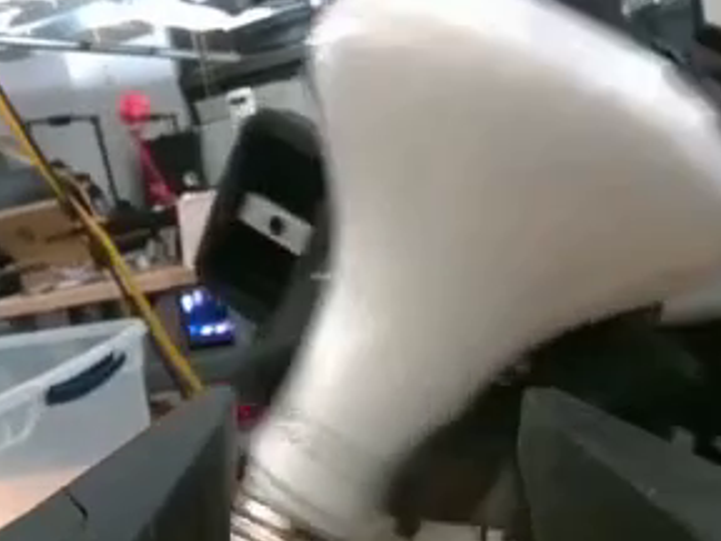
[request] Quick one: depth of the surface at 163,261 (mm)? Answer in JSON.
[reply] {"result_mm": 2506}
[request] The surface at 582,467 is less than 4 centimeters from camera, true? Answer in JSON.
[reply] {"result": false}
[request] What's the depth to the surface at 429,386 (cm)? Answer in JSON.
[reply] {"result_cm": 18.0}
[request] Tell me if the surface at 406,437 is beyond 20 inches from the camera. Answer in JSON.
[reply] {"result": false}
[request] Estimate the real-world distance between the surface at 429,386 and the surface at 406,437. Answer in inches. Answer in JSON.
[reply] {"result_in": 0.5}
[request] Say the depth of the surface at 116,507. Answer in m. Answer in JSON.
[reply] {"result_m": 0.068}
